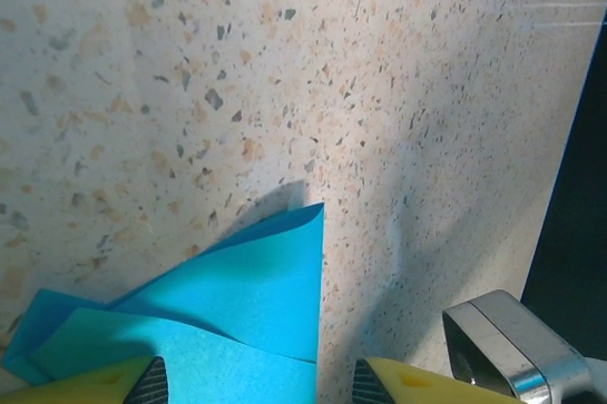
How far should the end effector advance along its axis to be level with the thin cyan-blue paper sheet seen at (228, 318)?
Roughly 0.7 inches ahead of the tips.
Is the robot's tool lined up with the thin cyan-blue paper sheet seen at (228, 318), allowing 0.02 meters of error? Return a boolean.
True
